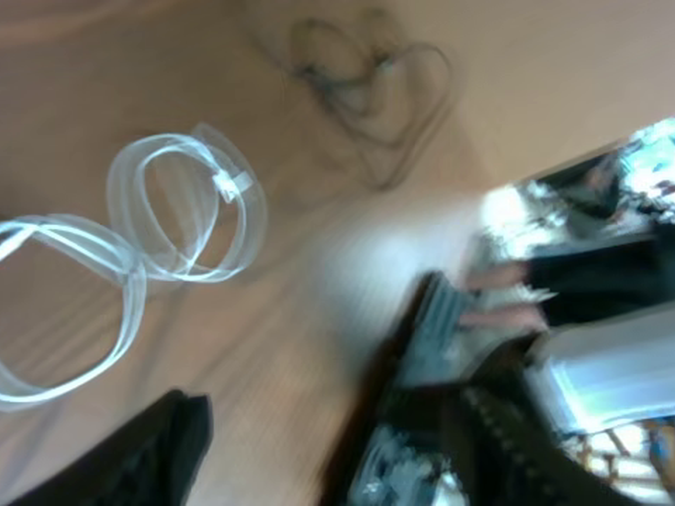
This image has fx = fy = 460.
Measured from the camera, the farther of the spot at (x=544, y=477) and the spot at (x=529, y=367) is the spot at (x=529, y=367).
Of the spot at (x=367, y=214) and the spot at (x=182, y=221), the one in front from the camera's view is the spot at (x=182, y=221).
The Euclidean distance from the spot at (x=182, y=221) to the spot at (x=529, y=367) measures 27.5 centimetres.
